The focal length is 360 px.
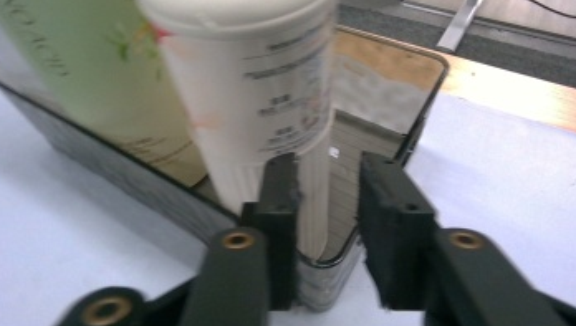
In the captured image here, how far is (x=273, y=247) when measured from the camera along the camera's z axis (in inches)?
3.03

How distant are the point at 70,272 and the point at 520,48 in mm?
1536

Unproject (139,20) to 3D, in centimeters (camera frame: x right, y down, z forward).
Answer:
(-6.6, -6.4, 16.1)

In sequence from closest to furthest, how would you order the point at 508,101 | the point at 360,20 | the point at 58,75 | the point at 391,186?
1. the point at 391,186
2. the point at 58,75
3. the point at 508,101
4. the point at 360,20

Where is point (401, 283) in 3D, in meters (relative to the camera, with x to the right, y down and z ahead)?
(0.025, 0.027, 0.079)

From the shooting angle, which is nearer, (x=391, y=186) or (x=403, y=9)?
(x=391, y=186)

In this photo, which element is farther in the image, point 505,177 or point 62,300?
point 505,177

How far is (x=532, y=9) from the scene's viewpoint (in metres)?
1.43

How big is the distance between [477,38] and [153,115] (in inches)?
57.55

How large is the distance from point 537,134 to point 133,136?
11.27 inches

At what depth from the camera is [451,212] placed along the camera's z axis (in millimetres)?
236

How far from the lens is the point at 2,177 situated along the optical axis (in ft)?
0.92

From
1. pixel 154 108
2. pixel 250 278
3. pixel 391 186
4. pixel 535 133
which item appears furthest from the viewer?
pixel 535 133

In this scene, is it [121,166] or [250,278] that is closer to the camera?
[250,278]

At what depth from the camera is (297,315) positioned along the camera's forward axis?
205 millimetres

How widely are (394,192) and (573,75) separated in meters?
1.50

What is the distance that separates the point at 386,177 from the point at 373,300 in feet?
0.46

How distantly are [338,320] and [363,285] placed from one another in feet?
0.08

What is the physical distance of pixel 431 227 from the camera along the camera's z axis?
0.245 feet

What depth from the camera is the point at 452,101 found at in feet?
0.97

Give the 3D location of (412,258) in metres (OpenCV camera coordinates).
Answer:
(0.027, 0.021, 0.077)

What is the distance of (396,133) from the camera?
0.28 m

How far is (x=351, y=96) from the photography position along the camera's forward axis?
27.9 cm
